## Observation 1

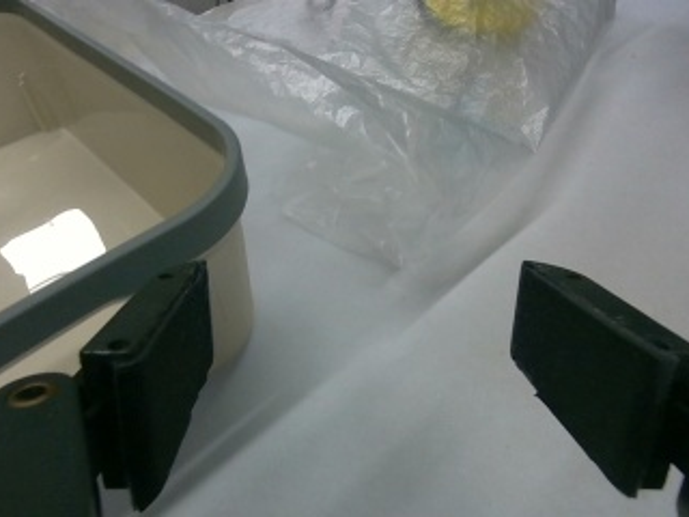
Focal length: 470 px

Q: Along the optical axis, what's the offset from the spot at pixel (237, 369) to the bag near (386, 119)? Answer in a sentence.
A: Relative to the spot at pixel (237, 369), the bag near (386, 119) is further back by 12 cm.
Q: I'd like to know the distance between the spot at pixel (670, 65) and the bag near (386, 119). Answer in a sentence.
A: Taking depth into account, the spot at pixel (670, 65) and the bag near (386, 119) are 22 cm apart.
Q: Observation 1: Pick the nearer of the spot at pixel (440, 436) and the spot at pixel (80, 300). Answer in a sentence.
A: Between the spot at pixel (440, 436) and the spot at pixel (80, 300), the one closer to the camera is the spot at pixel (80, 300).
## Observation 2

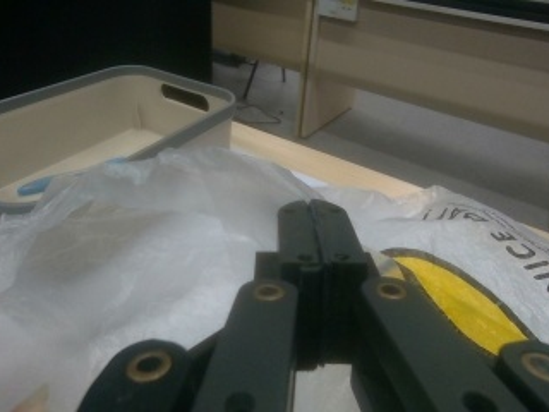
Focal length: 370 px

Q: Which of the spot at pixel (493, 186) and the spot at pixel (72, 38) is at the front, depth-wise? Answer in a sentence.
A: Between the spot at pixel (493, 186) and the spot at pixel (72, 38), the one closer to the camera is the spot at pixel (72, 38).
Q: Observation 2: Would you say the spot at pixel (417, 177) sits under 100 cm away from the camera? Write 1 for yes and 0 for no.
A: 0
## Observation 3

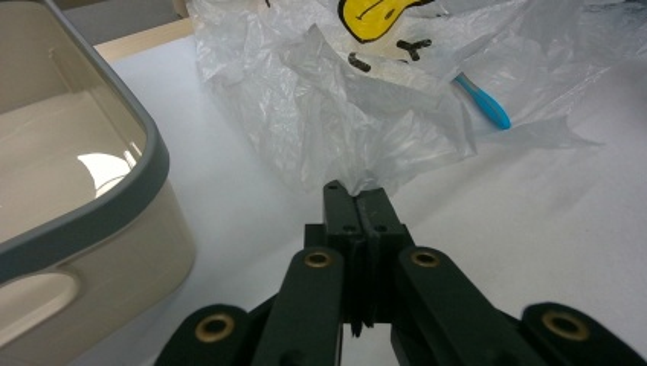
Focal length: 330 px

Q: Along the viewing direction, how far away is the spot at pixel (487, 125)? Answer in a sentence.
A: Relative to the camera, the spot at pixel (487, 125) sits at a depth of 28 cm.
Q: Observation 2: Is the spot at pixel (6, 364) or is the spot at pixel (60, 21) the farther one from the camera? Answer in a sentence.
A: Measured from the camera, the farther of the spot at pixel (6, 364) and the spot at pixel (60, 21) is the spot at pixel (60, 21).
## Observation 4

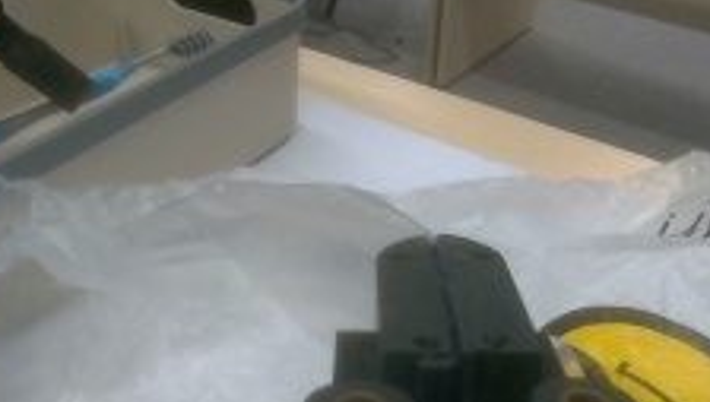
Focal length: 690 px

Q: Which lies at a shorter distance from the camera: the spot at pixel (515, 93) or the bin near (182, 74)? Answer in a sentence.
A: When the spot at pixel (515, 93) and the bin near (182, 74) are compared by distance to the camera, the closer is the bin near (182, 74).
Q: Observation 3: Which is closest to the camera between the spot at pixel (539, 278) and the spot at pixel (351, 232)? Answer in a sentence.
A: Between the spot at pixel (539, 278) and the spot at pixel (351, 232), the one closer to the camera is the spot at pixel (351, 232).
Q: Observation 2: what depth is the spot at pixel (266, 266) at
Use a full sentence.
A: The distance between the camera and the spot at pixel (266, 266) comes out to 8 cm.
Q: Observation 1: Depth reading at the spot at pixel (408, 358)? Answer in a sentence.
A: By my estimate, the spot at pixel (408, 358) is 20 cm from the camera.
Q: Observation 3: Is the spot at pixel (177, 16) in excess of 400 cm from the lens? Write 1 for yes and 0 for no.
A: 0
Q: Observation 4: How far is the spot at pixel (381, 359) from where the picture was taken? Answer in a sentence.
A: The spot at pixel (381, 359) is at a depth of 8 cm.
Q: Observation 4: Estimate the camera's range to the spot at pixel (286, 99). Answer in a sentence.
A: The scene depth at the spot at pixel (286, 99) is 44 cm.
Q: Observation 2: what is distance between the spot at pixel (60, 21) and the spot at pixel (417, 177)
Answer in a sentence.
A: The real-world distance between the spot at pixel (60, 21) and the spot at pixel (417, 177) is approximately 154 cm.
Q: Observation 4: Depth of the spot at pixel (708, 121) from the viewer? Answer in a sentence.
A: In camera coordinates, the spot at pixel (708, 121) has a depth of 189 cm.
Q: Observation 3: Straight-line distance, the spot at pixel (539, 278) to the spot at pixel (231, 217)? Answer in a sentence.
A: A straight line from the spot at pixel (539, 278) to the spot at pixel (231, 217) would be 19 cm long.
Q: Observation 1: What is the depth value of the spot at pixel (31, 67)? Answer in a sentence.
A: The spot at pixel (31, 67) lies at roughly 29 cm from the camera.
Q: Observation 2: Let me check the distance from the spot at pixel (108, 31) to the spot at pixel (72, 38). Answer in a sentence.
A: The spot at pixel (108, 31) and the spot at pixel (72, 38) are 12 cm apart.
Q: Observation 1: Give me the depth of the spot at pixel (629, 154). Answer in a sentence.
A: From the lens, the spot at pixel (629, 154) is about 29 cm away.
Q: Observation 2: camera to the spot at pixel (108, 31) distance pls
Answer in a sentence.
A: The distance from the camera to the spot at pixel (108, 31) is 120 cm.
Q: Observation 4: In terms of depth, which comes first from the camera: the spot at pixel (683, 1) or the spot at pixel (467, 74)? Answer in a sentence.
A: In the comparison between the spot at pixel (683, 1) and the spot at pixel (467, 74), the closer to the camera is the spot at pixel (683, 1).
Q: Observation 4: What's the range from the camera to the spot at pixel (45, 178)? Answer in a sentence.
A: The spot at pixel (45, 178) appears at a camera distance of 30 cm.
